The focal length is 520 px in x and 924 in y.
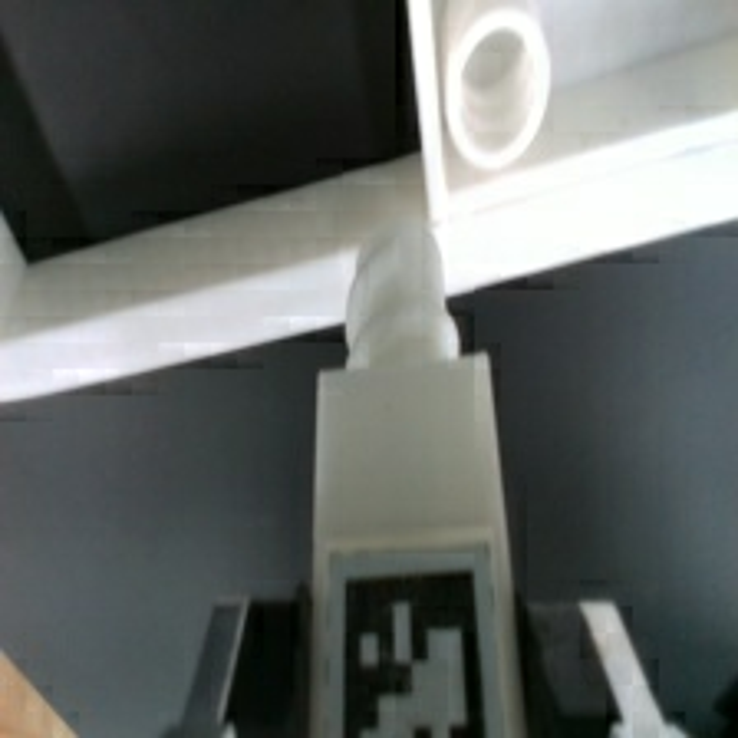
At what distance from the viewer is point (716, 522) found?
312 millimetres

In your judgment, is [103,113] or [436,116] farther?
[103,113]

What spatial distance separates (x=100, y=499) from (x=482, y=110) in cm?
26.2

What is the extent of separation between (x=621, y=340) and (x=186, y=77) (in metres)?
0.207

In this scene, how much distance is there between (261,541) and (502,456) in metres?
0.153

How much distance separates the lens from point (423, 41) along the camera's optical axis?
0.161 m

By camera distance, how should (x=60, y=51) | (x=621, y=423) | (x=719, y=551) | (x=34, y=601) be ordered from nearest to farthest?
1. (x=60, y=51)
2. (x=621, y=423)
3. (x=719, y=551)
4. (x=34, y=601)

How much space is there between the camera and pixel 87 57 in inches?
7.87

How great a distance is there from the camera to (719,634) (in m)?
0.365

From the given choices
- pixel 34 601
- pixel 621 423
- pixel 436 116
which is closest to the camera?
pixel 436 116

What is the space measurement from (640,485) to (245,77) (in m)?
0.246

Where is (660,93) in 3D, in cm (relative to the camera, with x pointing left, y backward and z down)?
(-9.9, -18.0, -5.2)

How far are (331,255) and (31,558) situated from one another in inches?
10.82

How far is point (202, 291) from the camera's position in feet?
0.680

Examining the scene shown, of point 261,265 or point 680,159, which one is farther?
point 261,265

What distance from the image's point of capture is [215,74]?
0.658 feet

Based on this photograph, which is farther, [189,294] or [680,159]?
[189,294]

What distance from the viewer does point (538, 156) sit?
18.1cm

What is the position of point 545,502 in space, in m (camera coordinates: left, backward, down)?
(-0.101, -0.307, 0.046)

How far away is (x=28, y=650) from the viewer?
1.313 ft

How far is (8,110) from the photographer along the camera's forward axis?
8.22 inches

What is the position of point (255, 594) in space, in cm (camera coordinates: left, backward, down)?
(8.2, -35.8, 9.0)

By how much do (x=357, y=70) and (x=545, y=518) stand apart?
19.6 centimetres
